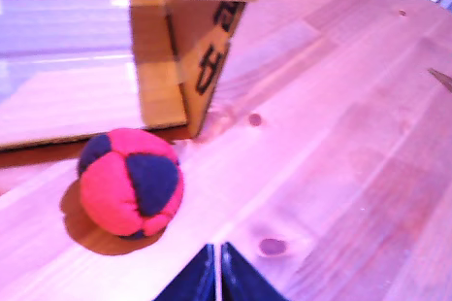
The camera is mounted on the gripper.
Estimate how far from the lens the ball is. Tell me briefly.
Close to 0.204m.
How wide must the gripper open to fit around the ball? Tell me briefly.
It measures about 0.051m.
